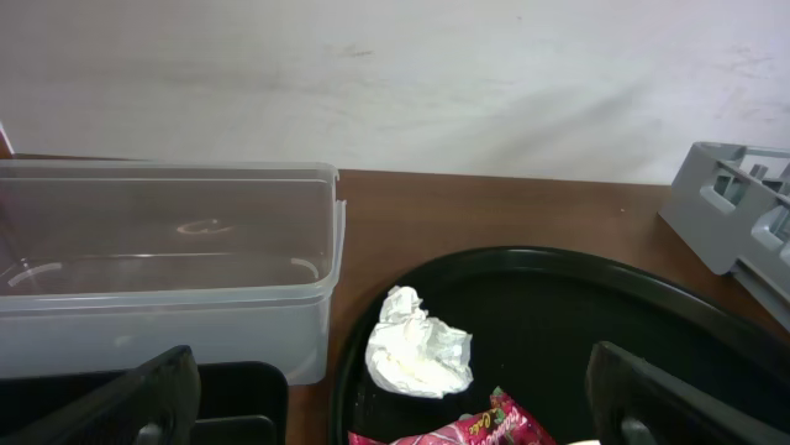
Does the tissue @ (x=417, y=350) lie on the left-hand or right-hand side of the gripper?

right

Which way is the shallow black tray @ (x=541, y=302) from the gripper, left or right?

right

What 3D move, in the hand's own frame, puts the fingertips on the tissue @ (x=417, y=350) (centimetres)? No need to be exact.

1 cm to the right, then 13 cm down, then 15 cm forward

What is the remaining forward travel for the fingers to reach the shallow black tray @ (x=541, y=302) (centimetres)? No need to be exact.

24 cm

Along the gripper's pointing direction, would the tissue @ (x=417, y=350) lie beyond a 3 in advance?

yes

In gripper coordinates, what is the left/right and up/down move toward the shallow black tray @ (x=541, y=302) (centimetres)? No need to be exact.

13 cm to the right, then 16 cm down

